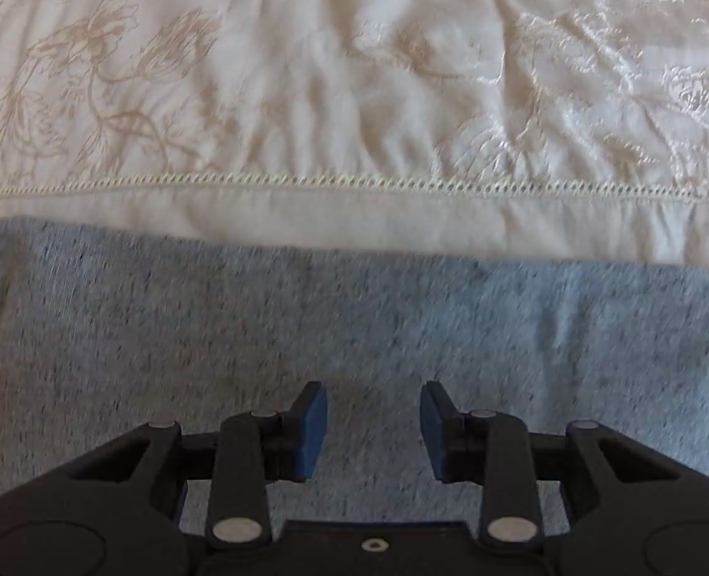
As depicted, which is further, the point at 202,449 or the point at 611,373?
the point at 611,373

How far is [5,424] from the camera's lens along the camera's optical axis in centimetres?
19.2

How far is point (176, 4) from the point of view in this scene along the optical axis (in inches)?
9.41

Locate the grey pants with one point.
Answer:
(310, 327)

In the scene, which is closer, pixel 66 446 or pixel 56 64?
pixel 66 446

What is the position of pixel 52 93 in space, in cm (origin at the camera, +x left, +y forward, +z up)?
(18.9, 22.6, 11.9)

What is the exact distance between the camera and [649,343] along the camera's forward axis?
19.8cm

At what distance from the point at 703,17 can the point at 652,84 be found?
129mm

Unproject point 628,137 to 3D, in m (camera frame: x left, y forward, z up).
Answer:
(-0.144, 0.205, 0.080)

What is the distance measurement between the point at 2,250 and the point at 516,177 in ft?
0.92

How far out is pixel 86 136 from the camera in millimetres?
218

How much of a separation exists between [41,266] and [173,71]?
0.13 metres

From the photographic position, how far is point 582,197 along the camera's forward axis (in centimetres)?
19.9

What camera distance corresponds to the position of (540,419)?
0.20m

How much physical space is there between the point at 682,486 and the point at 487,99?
0.20 metres

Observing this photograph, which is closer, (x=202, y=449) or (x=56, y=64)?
(x=202, y=449)

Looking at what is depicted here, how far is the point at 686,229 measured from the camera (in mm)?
189

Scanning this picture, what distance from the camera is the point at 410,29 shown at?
0.745 ft
